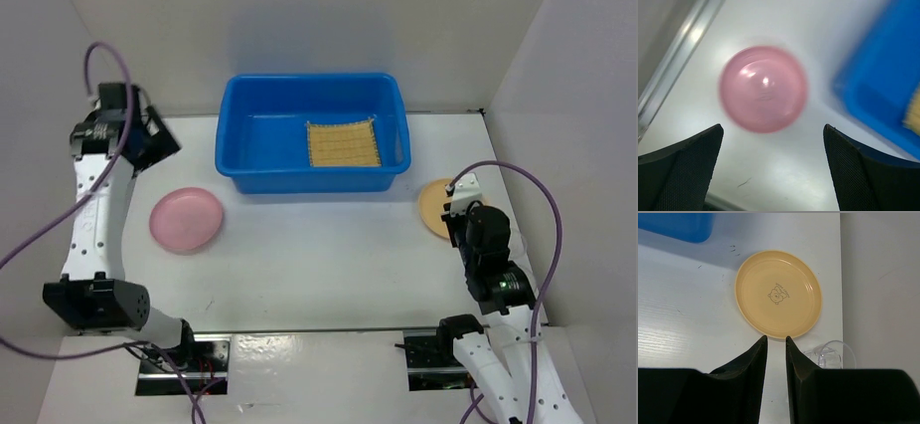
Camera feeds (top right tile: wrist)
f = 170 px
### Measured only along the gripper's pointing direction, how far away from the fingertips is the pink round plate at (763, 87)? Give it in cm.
21.6 centimetres forward.

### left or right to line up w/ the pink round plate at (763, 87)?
It's left for the pink round plate at (763, 87).

